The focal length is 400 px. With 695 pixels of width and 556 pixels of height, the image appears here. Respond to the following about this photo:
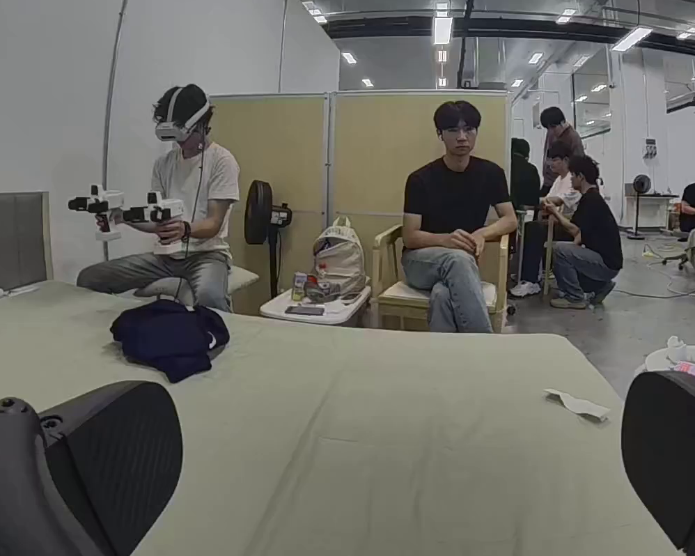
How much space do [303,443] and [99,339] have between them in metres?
0.701

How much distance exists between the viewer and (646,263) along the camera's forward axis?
3.916 metres

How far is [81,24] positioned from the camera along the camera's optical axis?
137.8cm

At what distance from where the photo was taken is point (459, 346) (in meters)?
1.048

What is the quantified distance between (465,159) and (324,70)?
14.613 feet

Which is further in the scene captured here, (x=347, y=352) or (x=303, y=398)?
(x=347, y=352)

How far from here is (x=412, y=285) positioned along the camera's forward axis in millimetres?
1720

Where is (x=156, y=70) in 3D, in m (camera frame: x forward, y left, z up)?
(2.002, 1.202, 1.177)

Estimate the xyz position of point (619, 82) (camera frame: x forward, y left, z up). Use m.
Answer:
(5.760, -5.277, 3.594)

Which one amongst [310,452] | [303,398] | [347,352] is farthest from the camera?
[347,352]

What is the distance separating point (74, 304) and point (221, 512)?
1115 mm

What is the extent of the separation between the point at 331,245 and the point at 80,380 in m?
1.473

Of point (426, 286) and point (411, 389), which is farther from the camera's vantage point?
point (426, 286)

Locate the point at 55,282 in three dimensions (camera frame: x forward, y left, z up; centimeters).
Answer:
(144.2, 126.1, -8.7)

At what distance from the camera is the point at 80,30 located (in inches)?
54.35

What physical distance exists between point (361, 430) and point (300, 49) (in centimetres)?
467.9

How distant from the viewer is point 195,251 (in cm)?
159.7

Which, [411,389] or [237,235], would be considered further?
[237,235]

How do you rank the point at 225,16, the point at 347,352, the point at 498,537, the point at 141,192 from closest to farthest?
the point at 498,537, the point at 347,352, the point at 141,192, the point at 225,16

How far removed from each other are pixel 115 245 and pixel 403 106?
5.744ft

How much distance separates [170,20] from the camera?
1.994 m

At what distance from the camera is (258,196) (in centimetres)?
198.1

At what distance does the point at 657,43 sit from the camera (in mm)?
4778
